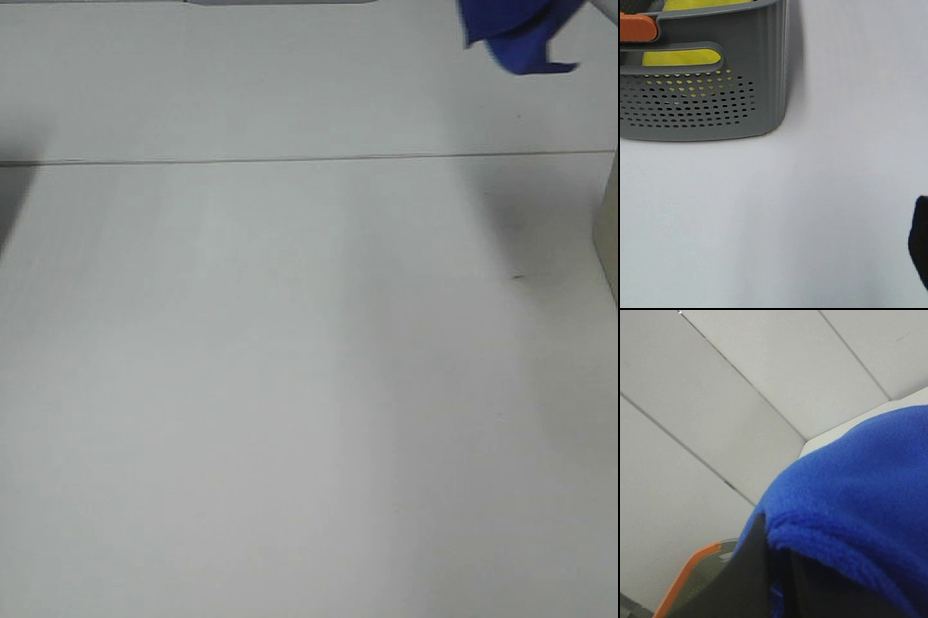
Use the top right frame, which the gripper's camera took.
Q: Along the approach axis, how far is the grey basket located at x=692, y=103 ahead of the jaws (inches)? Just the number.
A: 9.8
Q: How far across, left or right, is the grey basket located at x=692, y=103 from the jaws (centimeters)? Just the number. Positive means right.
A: -6.9
